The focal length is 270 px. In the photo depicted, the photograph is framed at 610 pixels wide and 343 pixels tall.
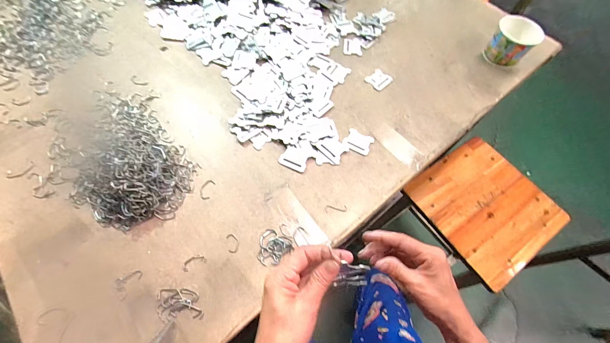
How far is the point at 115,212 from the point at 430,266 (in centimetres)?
46.1

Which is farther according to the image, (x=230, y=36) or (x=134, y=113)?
(x=230, y=36)

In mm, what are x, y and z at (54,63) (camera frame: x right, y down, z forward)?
(-549, -237, 597)

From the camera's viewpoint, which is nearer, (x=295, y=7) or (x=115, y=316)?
(x=115, y=316)

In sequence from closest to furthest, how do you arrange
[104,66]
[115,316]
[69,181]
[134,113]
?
[115,316]
[69,181]
[134,113]
[104,66]

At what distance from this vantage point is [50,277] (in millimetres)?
404

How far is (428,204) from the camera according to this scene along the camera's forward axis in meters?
0.65

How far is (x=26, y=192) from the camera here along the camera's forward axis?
46.1cm

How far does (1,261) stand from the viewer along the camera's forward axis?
1.342 feet

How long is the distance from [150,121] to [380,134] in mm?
458

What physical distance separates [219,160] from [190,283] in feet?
0.69

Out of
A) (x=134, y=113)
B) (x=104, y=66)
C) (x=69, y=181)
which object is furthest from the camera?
(x=104, y=66)

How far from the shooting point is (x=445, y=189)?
67.7 centimetres

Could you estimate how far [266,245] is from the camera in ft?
1.44

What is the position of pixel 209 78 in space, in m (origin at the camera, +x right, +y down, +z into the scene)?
(-0.209, -0.202, 0.594)

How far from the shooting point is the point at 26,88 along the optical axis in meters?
0.56

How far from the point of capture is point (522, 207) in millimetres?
656

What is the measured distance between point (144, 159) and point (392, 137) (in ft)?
1.49

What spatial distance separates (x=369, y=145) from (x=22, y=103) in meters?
0.70

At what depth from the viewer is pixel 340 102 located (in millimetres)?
580

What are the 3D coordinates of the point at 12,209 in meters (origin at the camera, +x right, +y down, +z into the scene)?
(-0.481, 0.062, 0.447)

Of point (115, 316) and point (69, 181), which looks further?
point (69, 181)

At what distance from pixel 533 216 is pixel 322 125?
0.56 m
